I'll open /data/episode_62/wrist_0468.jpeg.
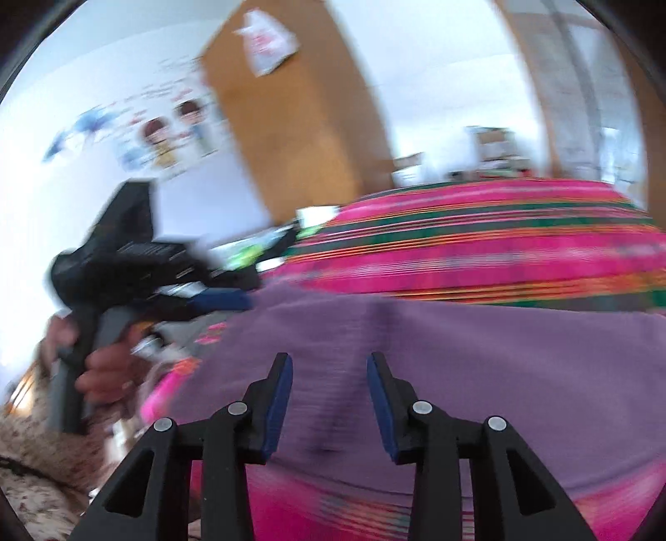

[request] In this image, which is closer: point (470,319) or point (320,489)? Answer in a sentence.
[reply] I'd say point (320,489).
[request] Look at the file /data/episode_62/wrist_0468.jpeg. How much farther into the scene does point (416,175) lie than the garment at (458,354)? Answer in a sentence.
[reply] The gap is 46.4 in.
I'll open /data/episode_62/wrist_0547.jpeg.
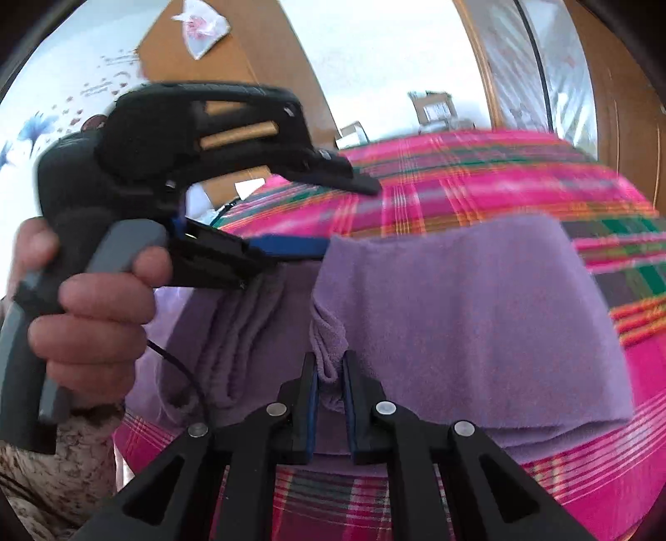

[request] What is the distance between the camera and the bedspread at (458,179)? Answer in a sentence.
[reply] That's 10.7 in.
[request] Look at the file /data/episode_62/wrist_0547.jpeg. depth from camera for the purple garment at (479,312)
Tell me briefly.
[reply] Depth: 4.3 in.
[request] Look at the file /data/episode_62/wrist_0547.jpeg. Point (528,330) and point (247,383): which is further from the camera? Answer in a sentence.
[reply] Point (247,383) is the farther one.
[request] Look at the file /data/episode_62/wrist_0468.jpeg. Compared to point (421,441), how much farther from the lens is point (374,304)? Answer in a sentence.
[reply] Depth difference is 5.8 in.
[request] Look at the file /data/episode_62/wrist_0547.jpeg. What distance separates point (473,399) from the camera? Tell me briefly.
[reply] Close to 3.4 in.
